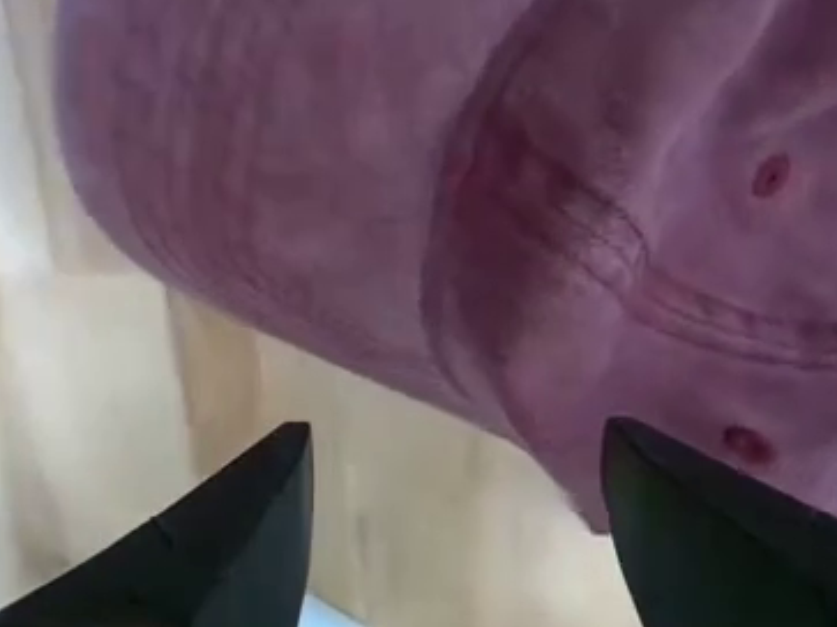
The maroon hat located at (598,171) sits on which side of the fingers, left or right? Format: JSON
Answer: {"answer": "right"}
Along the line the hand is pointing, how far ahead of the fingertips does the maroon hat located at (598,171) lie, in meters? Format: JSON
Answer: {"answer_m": 0.046}
